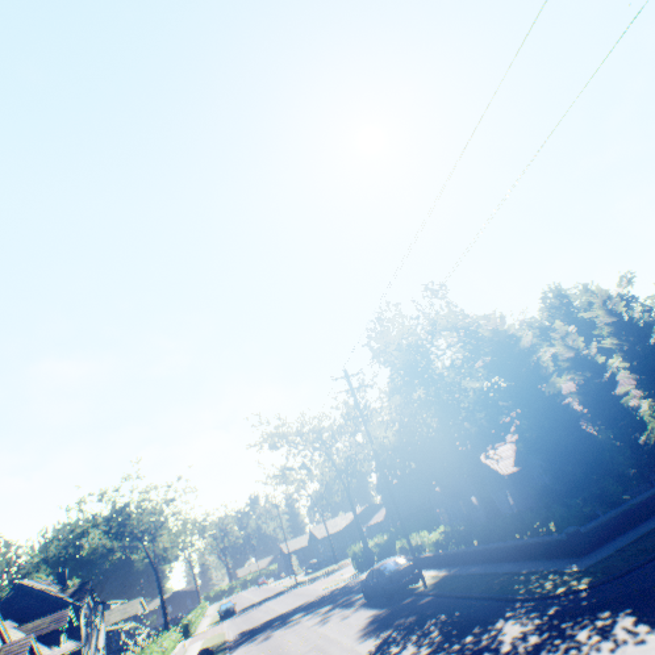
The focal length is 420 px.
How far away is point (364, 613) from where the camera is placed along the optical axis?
21.4 metres

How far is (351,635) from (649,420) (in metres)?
18.7

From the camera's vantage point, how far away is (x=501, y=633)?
441 inches

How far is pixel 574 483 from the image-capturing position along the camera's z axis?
16.8 m

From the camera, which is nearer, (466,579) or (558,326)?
(466,579)

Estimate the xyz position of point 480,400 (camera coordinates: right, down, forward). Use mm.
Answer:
(9134, 4331, 24250)

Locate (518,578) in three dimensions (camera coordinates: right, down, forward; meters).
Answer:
(7.18, 9.33, 15.33)

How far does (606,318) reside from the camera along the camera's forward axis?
24.3 m

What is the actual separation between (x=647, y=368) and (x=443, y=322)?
11.1 m

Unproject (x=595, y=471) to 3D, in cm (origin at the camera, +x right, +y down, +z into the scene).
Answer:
(1201, 645, 1801)

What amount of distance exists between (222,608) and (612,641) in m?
55.5

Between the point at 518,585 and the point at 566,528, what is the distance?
3.08 m

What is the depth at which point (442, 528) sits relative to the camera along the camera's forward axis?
26447 mm

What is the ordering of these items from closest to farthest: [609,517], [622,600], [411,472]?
[622,600] → [609,517] → [411,472]

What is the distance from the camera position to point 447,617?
14788 mm

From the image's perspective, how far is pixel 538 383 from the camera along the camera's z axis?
19.8m

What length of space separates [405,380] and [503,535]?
27.9 ft

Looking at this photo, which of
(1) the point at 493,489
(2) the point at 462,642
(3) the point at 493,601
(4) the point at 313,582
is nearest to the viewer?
(2) the point at 462,642

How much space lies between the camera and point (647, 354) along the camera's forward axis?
21.7 metres

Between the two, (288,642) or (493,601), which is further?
(288,642)

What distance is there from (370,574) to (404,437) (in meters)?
7.83

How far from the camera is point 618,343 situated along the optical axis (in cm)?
2272

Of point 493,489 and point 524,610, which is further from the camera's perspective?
point 493,489
